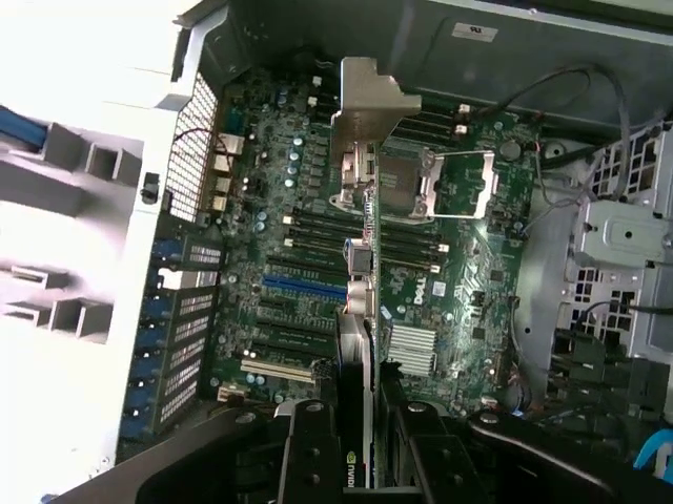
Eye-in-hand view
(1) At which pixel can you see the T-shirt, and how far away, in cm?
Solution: I can't see the T-shirt here.
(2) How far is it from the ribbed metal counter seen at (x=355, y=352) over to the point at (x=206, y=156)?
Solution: I don't see any ribbed metal counter in this image.
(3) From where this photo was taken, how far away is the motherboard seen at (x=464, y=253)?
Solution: Approximately 40.2 cm.
